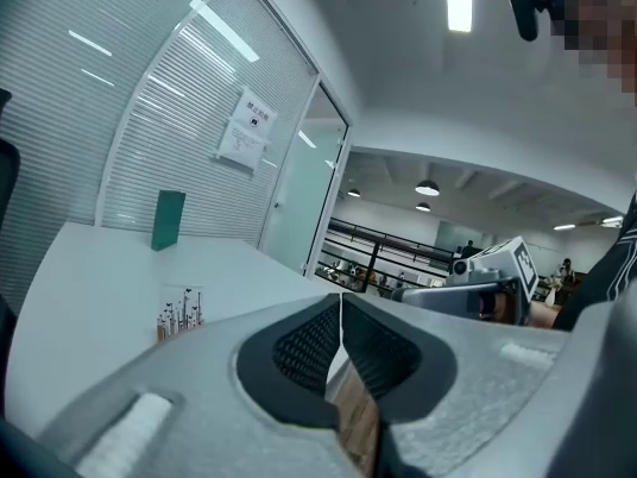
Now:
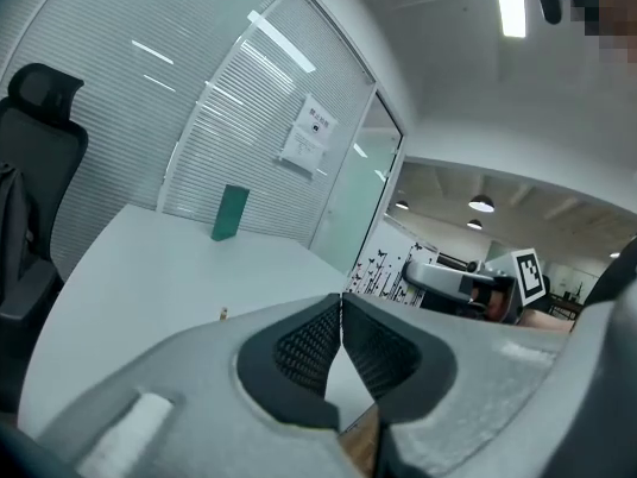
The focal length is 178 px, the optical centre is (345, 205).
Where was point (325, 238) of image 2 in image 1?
[273, 234]
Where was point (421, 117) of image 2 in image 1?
[365, 107]
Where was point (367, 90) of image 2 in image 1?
[310, 81]
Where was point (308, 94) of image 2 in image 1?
[246, 87]
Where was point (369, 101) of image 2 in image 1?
[311, 92]
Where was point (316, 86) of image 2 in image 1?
[259, 75]
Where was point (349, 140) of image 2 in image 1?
[292, 132]
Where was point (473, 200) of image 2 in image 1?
[419, 185]
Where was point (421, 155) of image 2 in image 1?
[367, 144]
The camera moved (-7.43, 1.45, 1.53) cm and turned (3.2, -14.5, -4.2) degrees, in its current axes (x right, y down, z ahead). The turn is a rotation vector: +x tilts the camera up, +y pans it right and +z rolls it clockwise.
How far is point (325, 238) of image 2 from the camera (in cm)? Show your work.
In image 1: (273, 234)
Lens distortion: small
Corrected for the turn = (273, 234) rotated by (-3.2, 14.5, 4.2) degrees = (319, 239)
Disparity in x = 319 − 325 = -6 px, too small to triangulate
Depth by eye ≈ 168.9 cm
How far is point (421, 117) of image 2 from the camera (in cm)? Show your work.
In image 1: (365, 107)
Lens distortion: too large to triangulate
Depth by eye ≈ 247.7 cm
